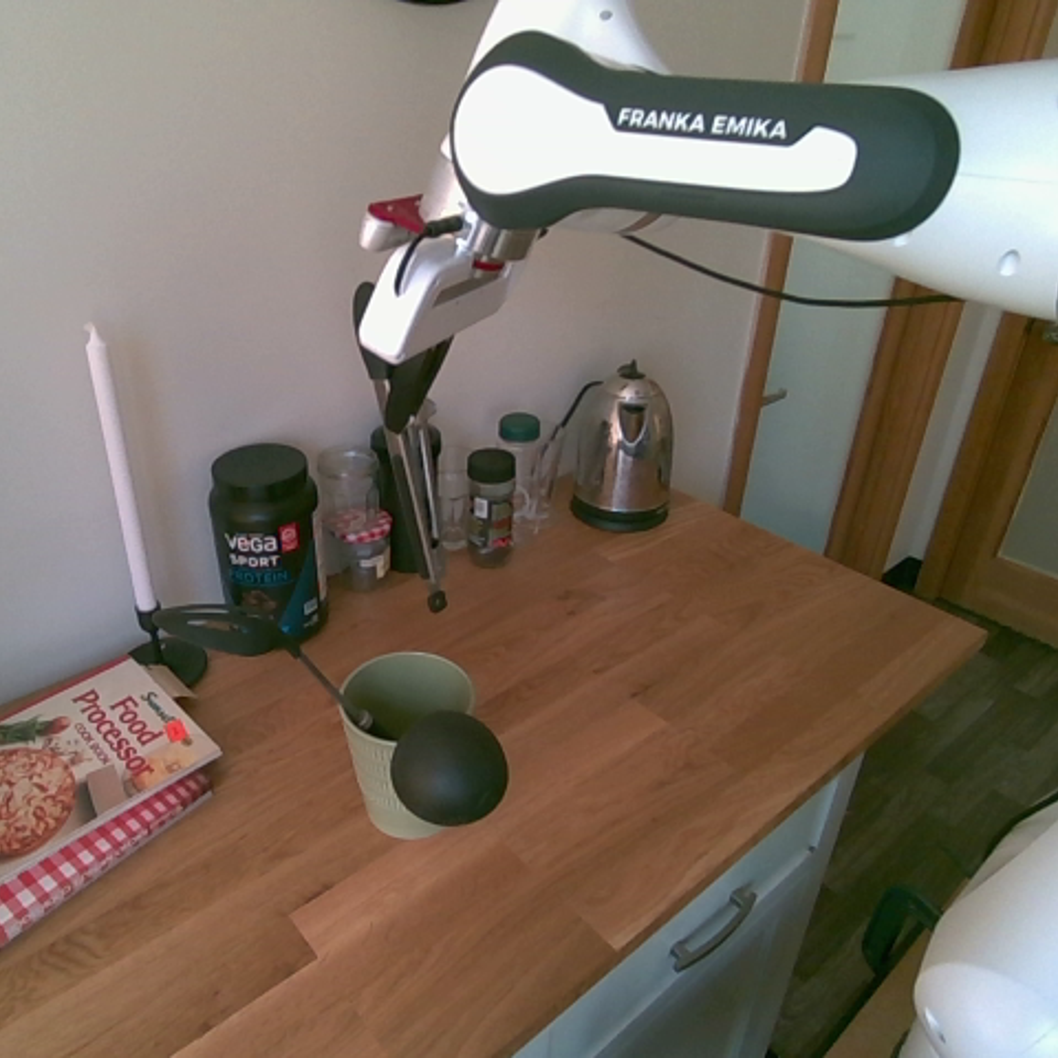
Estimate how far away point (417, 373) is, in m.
0.699
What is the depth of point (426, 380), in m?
0.718
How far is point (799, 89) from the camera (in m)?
0.389
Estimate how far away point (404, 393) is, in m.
0.717
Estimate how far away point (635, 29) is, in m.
0.533
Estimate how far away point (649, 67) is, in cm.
52.2
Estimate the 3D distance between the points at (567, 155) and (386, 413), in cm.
32.2
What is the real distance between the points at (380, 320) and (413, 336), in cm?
2.7
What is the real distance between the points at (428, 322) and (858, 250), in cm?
29.3
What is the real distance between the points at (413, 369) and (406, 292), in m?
0.117
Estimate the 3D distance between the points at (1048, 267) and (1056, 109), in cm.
6.4
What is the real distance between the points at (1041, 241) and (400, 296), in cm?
35.4
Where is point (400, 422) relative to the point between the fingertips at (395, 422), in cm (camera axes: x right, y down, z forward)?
0.4, 0.1, -1.2
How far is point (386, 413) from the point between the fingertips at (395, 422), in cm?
1.3
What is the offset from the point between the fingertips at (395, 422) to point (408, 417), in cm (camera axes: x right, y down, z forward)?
1.1, -0.2, -1.4
